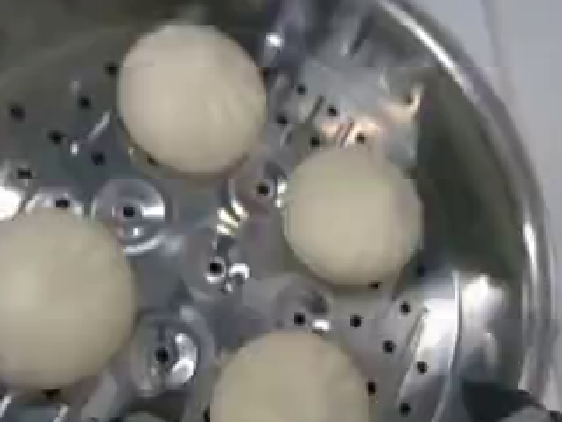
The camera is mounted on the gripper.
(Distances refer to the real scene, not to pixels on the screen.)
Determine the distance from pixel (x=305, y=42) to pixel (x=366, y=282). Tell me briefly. Best guess: 0.141 m.
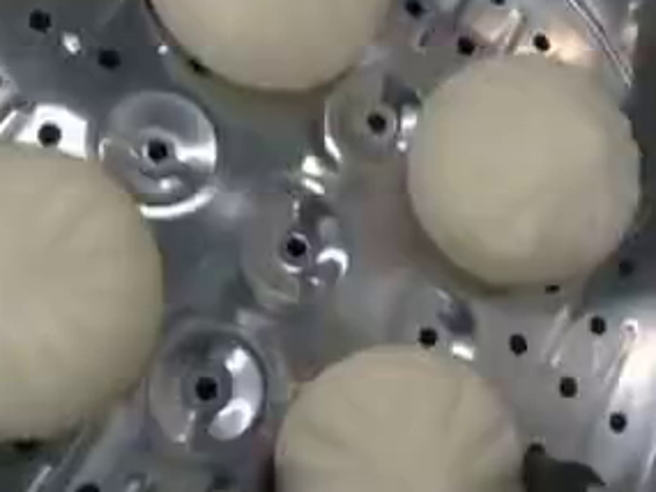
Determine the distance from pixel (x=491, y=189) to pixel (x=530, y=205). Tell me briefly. Best guess: 0.012 m.
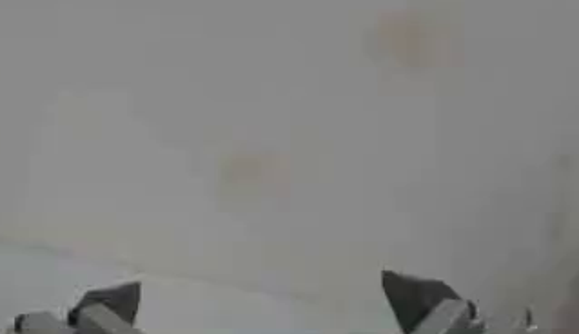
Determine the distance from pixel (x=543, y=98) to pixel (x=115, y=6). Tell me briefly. Best guess: 0.471 m.
